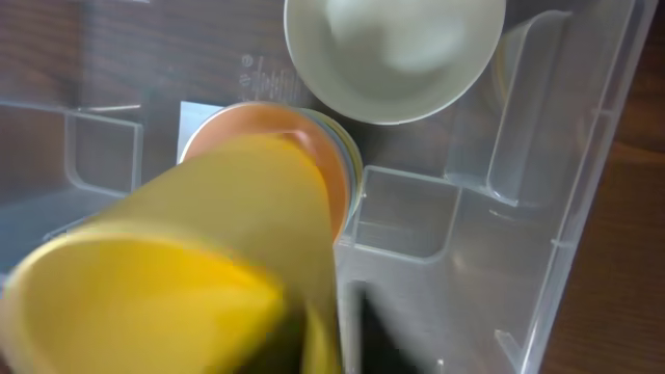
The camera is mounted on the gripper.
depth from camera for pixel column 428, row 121 about 25.4 centimetres
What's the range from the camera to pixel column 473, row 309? about 27.4 centimetres
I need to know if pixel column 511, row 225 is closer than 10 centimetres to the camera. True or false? false
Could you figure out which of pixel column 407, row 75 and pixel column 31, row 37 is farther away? pixel column 31, row 37
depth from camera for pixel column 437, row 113 about 25.3 centimetres
